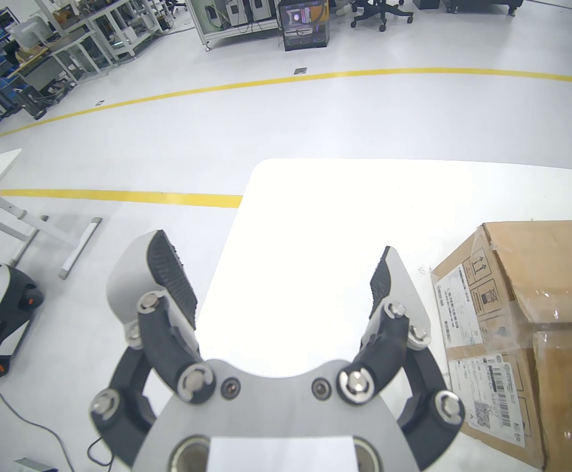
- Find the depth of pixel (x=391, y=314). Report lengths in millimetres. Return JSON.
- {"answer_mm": 83}
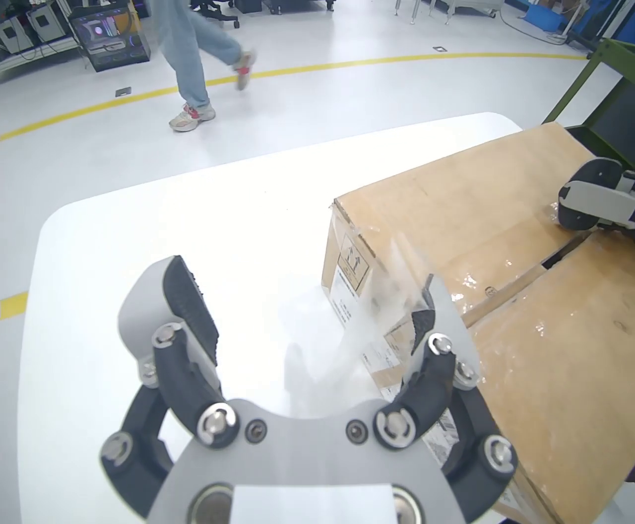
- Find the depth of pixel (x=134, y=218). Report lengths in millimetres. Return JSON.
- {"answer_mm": 376}
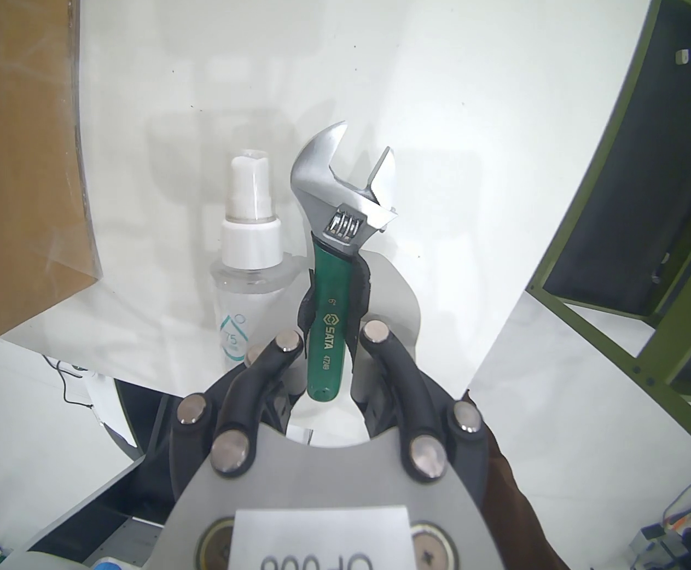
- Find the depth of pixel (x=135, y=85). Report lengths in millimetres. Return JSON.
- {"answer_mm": 105}
